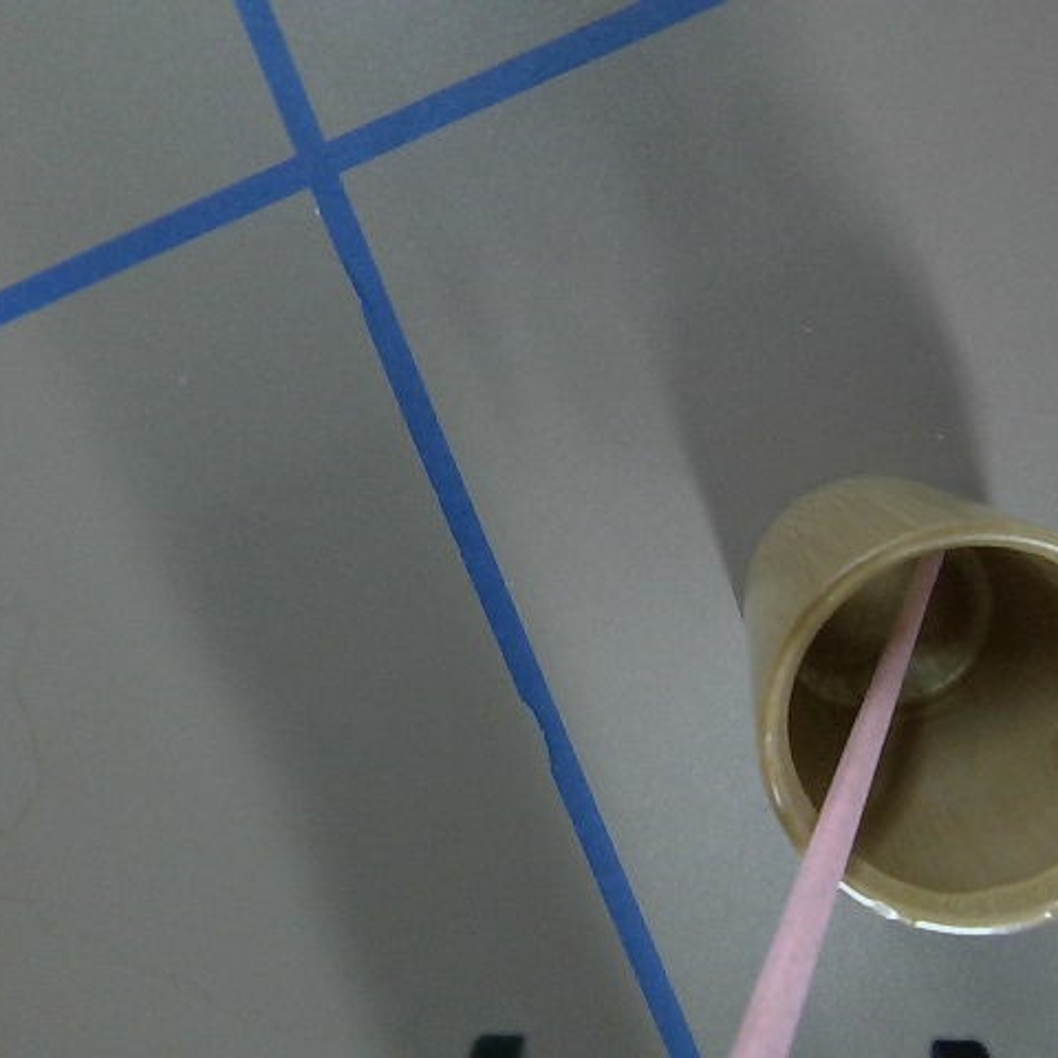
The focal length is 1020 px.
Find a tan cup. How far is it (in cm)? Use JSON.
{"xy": [1043, 737], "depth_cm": 24.3}
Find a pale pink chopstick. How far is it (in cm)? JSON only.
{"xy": [779, 997], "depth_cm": 16.0}
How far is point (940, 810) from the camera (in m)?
0.242
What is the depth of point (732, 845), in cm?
33.6
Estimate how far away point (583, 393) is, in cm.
31.9
